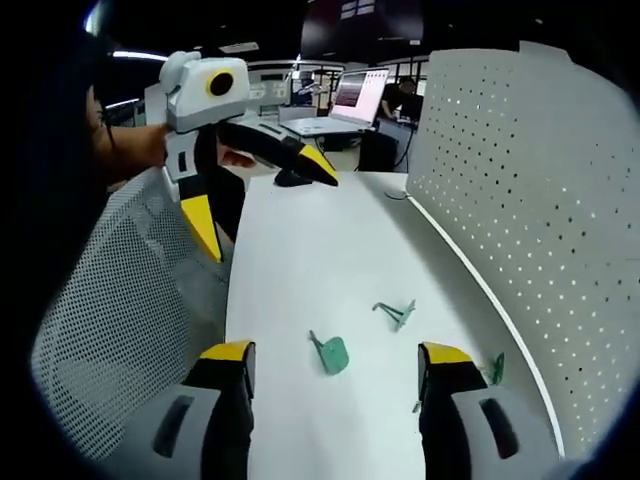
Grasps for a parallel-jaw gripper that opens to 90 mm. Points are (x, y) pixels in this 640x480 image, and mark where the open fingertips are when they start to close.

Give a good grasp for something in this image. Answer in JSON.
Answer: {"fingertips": [[316, 373], [352, 347]]}

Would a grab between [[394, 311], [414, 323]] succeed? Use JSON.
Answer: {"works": true}

